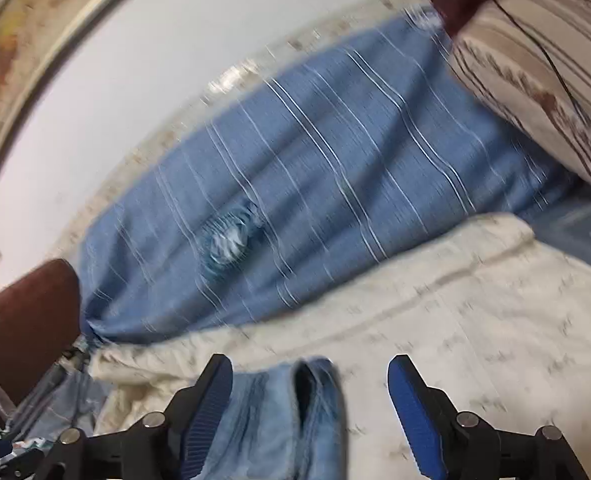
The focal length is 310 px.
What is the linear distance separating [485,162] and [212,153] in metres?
0.508

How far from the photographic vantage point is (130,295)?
2.194 feet

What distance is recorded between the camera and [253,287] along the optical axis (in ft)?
1.798

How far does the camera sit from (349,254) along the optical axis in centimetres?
45.6

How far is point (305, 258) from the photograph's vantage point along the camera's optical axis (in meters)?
0.521

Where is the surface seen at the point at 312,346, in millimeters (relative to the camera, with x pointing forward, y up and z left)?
(395, -143, -22)

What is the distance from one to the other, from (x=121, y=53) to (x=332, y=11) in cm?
70.8

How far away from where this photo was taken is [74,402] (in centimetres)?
47.6

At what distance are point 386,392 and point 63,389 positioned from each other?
2.367ft

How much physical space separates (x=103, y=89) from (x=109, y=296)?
733 millimetres

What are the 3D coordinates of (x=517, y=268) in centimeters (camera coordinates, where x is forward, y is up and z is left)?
(27.3, -2.5, -24.5)

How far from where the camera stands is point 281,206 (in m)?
0.541

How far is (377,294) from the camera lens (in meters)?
0.400

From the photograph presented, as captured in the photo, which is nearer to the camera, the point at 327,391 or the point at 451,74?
the point at 327,391

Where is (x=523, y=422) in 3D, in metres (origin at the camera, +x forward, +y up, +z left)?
(0.135, -0.118, -0.155)

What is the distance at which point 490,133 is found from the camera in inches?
15.87

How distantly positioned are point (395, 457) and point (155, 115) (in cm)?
102.3

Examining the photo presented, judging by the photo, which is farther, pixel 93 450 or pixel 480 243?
pixel 480 243

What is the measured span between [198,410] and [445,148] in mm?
503

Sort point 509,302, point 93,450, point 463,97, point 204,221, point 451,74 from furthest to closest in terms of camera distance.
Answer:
point 204,221
point 463,97
point 451,74
point 509,302
point 93,450

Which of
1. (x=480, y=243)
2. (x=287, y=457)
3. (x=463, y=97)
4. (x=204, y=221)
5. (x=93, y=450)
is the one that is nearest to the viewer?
(x=93, y=450)

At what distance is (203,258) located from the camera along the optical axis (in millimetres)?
584

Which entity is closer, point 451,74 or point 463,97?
point 451,74
